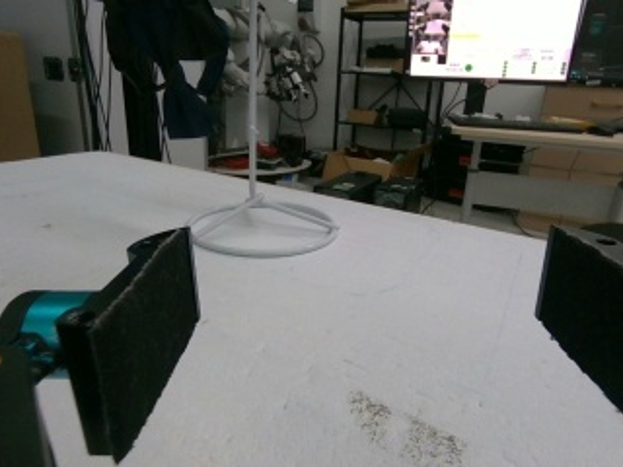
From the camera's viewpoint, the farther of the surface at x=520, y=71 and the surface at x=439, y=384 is the surface at x=520, y=71.
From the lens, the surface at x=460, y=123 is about 1.4 meters away.
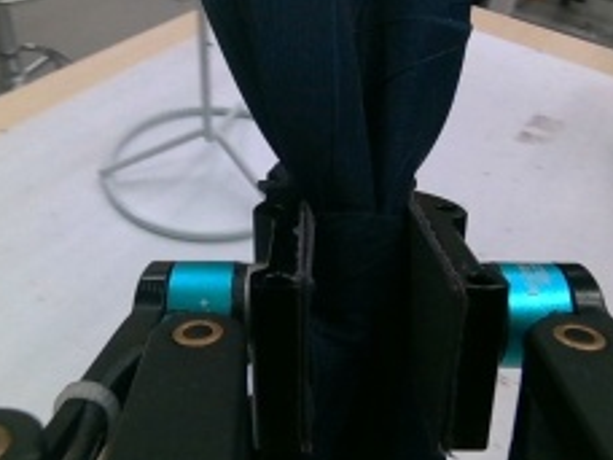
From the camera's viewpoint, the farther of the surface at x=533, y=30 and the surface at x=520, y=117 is the surface at x=533, y=30.
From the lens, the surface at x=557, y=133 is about 0.4 meters away.
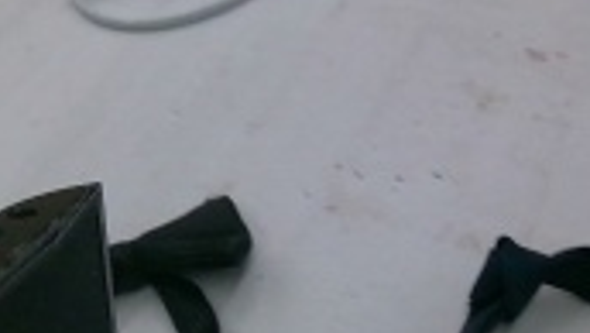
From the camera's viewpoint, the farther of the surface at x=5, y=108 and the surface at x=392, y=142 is the surface at x=5, y=108.
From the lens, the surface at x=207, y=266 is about 0.3 meters away.
